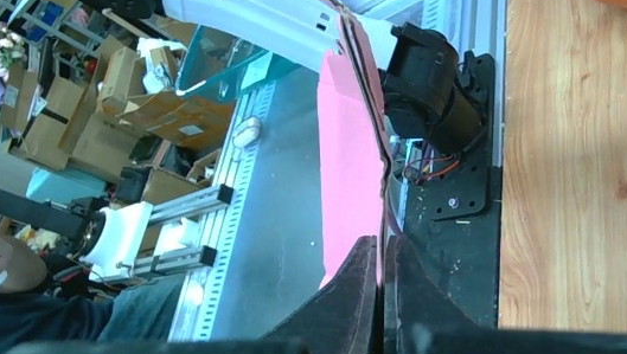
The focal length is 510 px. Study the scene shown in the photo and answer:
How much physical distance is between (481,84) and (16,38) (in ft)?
13.327

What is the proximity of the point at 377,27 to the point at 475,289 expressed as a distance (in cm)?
25.7

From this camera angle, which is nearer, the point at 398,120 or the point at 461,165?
the point at 398,120

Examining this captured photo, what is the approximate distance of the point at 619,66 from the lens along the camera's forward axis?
1.455 ft

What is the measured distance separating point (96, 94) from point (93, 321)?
311.6cm

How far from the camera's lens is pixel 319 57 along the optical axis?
0.438m

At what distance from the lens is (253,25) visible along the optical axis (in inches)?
16.80

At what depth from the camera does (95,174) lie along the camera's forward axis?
12.761 feet

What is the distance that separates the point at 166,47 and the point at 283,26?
2513 mm

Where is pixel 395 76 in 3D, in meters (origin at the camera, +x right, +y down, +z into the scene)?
(0.073, -0.088, 0.444)

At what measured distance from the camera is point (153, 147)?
12.187ft

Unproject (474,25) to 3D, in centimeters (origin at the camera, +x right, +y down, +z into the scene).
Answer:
(20.2, -19.0, 61.7)

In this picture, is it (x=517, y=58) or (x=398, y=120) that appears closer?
(x=398, y=120)

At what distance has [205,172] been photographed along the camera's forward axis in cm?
278.1

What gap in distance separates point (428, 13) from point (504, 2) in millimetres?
127

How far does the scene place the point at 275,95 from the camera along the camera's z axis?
935 millimetres

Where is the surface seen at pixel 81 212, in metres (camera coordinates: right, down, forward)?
(-0.433, 0.068, 1.024)

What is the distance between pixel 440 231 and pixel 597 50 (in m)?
0.239

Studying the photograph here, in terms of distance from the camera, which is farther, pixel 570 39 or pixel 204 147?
pixel 204 147

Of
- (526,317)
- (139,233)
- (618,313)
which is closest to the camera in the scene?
(618,313)

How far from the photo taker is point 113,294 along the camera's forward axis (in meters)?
1.273

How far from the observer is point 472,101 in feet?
1.699

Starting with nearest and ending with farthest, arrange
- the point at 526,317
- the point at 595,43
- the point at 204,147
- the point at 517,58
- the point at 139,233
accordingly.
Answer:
the point at 526,317 → the point at 595,43 → the point at 517,58 → the point at 139,233 → the point at 204,147
